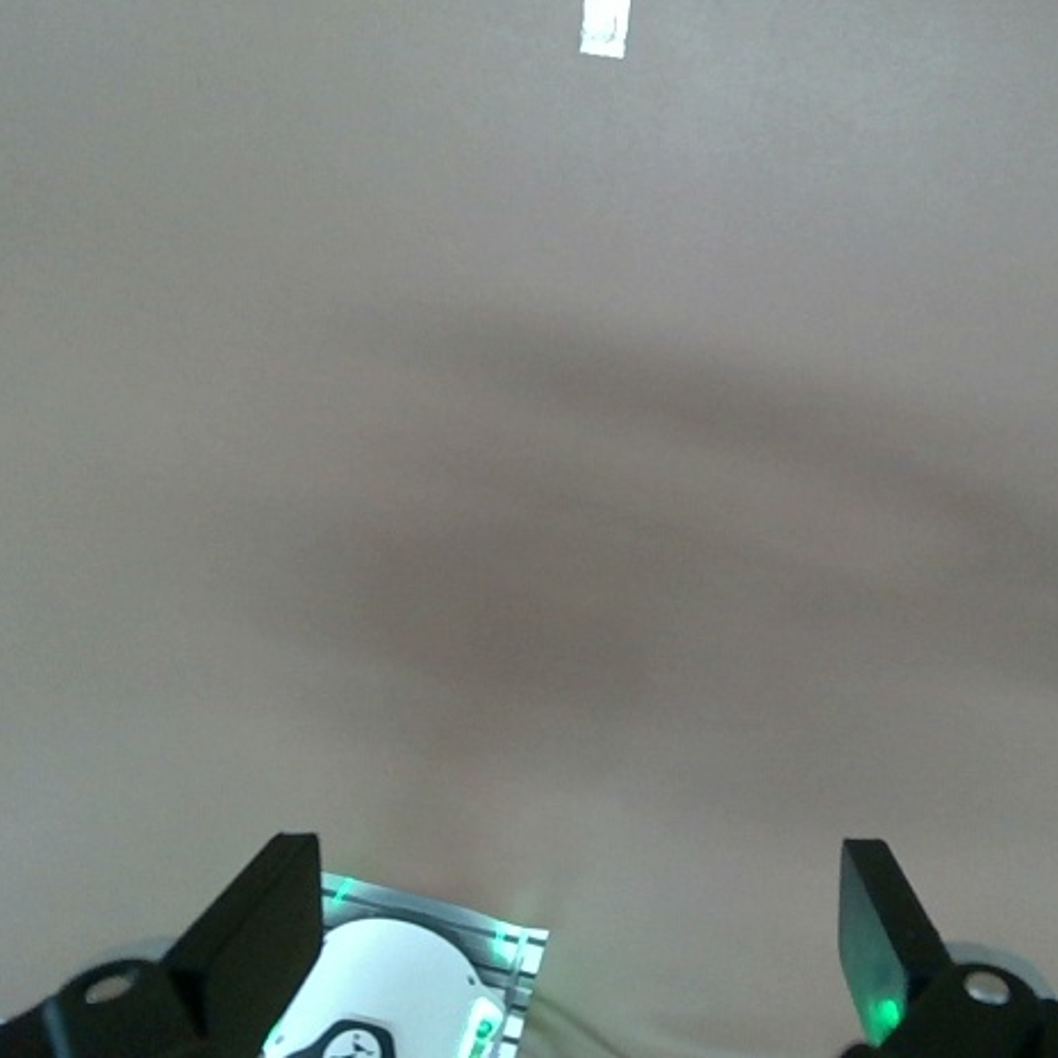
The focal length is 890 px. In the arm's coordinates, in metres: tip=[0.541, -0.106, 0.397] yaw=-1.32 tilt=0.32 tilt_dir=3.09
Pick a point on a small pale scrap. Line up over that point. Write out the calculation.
Small pale scrap: pixel (604, 10)
Spot straight below the gripper: (686, 367)
Error right in the picture ≈ -0.044 m
Error up in the picture ≈ 0.193 m
Picture right, in the arm's axes = (cos(yaw), sin(yaw)) = (cos(-1.32), sin(-1.32)) = (0.248, -0.969)
Picture up, in the arm's axes = (-sin(yaw), cos(yaw)) = (0.969, 0.248)
Move = error right × picture right + error up × picture up = -0.044 × (0.248, -0.969) + 0.193 × (0.969, 0.248) = (0.176, 0.090) m
Target = tip + move = (0.541, -0.106) + (0.176, 0.090) = (0.717, -0.016) m
Distance to move = √(0.176² + 0.090²) = 0.198 m
Already lined up (within 0.02 m)? 0.198 ≥ 0.02, so no
